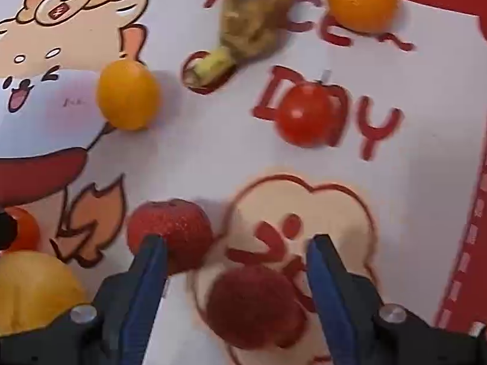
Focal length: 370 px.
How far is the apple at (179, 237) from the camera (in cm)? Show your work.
Real size ≈ 3.5 cm
Edges: (131, 213), (207, 251)
Apparent size = sqrt((207 - 131)^2 + (251 - 213)^2) = 85 px
Distance = focal length * real size / apparent size = 370 * 3.5 / 85 = 15.2 cm
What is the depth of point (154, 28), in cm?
21.2
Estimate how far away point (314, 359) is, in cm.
13.2
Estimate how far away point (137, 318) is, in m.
0.081
